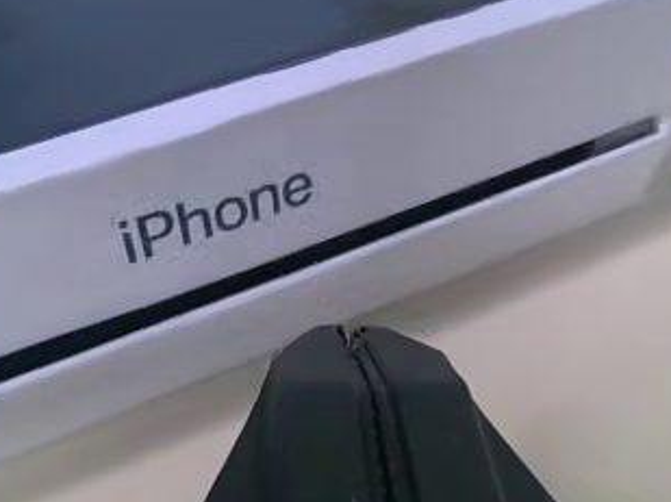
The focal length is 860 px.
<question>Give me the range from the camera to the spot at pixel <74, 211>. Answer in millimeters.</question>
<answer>around 103 mm</answer>
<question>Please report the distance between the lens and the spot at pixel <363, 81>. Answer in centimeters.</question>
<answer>around 11.3 cm</answer>
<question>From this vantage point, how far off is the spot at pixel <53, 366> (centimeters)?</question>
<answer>around 11.6 cm</answer>
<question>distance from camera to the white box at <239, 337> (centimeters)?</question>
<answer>around 12.6 cm</answer>
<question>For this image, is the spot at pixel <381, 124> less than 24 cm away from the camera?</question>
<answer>yep</answer>
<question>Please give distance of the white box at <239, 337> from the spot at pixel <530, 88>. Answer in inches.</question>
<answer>around 2.2 in</answer>
